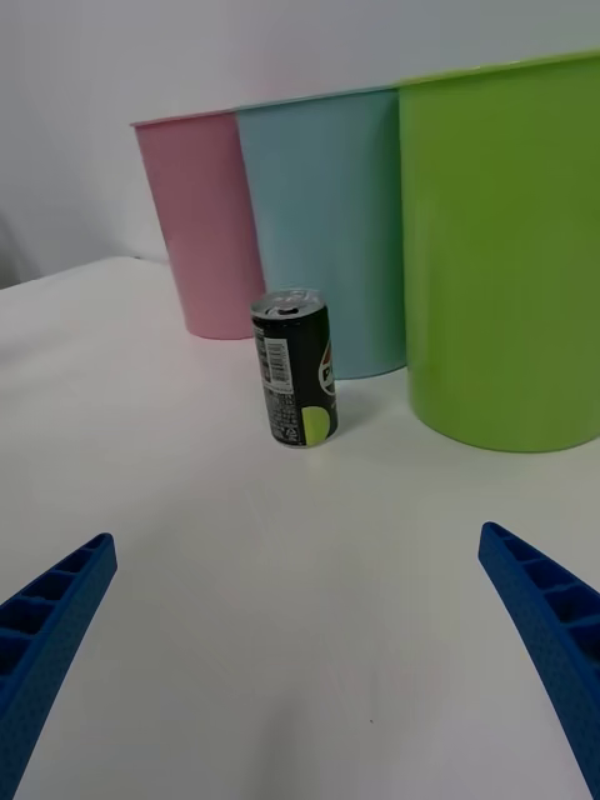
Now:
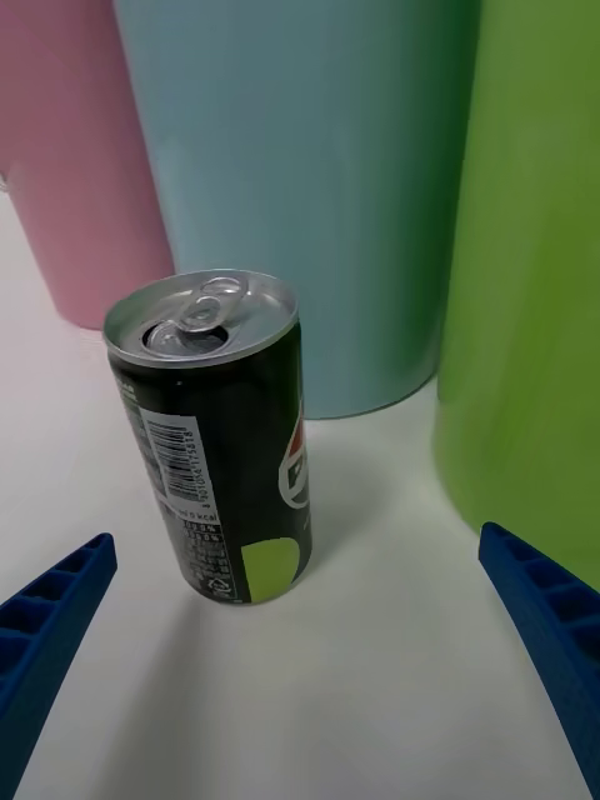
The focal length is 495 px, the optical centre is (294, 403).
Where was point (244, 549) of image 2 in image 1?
[303, 409]
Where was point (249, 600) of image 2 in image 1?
[305, 443]
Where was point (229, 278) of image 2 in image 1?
[299, 292]
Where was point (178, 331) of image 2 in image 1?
[279, 310]
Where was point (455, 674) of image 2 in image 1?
[399, 467]
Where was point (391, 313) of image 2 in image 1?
[383, 315]
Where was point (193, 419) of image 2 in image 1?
[285, 340]
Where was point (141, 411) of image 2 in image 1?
[264, 339]
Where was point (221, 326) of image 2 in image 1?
[295, 308]
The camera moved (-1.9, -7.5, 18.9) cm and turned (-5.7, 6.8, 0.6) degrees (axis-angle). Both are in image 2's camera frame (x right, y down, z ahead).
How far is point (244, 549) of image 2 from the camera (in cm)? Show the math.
Match in image 1: (303, 409)
Lens distortion: small
Without the rotation = (303, 409) rotated by (5.7, -6.8, -0.6) degrees = (244, 360)
Shift in y = 360 - 549 = -189 px
Pixels from centre = 360 - 403 = -43 px
Depth = (focal length · move down - pixels from centre · move ahead) / shift = (495 · (-7.5) - (-43) · 18.9) / (-189) = (-3712.5 - (-812.7)) / (-189) = -2899.8 / (-189) = 15.3 cm
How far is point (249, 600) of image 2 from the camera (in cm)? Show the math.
Match in image 1: (305, 443)
Lens distortion: small
Without the rotation = (305, 443) rotated by (5.7, -6.8, -0.6) degrees = (246, 394)
Shift in y = 394 - 600 = -206 px
Pixels from centre = 394 - 403 = -9 px
Depth = (focal length · move down - pixels from centre · move ahead) / shift = (495 · (-7.5) - (-9) · 18.9) / (-206) = (-3712.5 - (-170.1)) / (-206) = -3542.4 / (-206) = 17.2 cm
